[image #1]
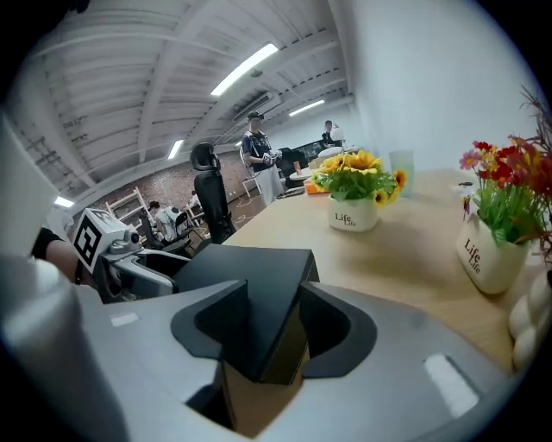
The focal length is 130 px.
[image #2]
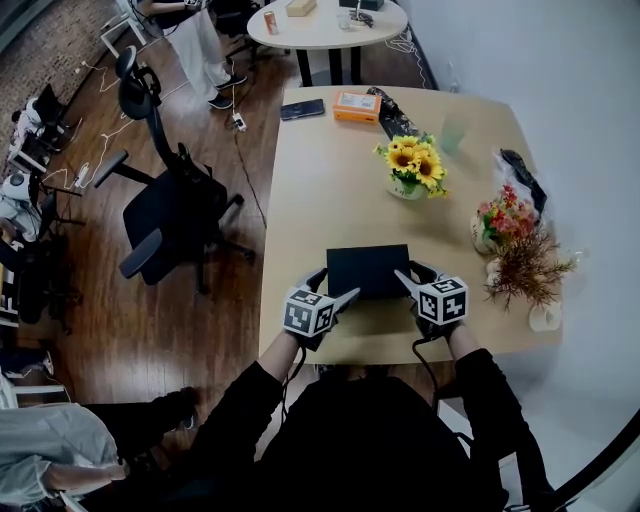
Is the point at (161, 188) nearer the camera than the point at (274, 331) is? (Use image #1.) No.
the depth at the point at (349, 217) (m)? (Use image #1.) Approximately 0.256m.
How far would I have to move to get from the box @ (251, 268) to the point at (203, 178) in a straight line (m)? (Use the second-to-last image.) Approximately 0.746m.
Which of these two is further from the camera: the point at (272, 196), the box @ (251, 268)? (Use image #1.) The point at (272, 196).
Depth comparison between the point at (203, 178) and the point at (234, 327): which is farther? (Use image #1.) The point at (203, 178).
